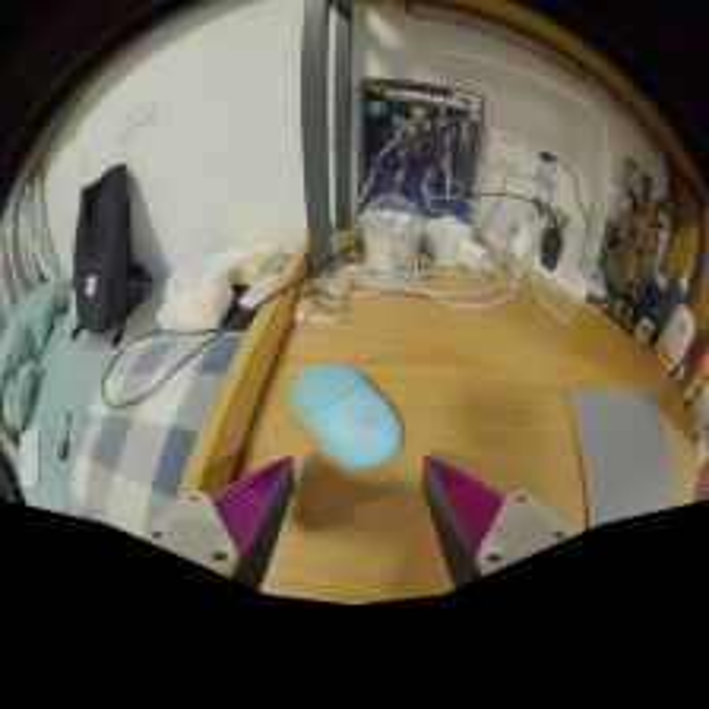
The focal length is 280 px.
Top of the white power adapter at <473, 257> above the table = 4.7 cm
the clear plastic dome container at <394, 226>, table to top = 10.5 cm
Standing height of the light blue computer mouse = 3.3 cm
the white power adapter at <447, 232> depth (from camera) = 37.9 cm
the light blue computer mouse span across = 5.9 cm
